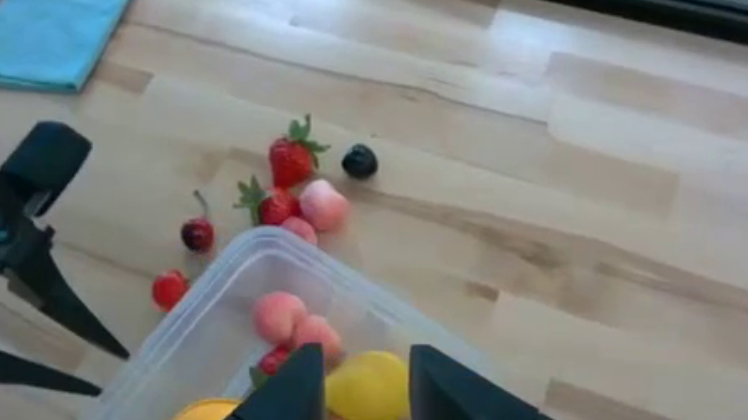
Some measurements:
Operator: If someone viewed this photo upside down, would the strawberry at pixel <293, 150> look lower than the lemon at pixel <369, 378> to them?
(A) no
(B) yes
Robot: B
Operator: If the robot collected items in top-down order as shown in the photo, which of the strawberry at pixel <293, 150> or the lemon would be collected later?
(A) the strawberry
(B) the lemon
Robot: B
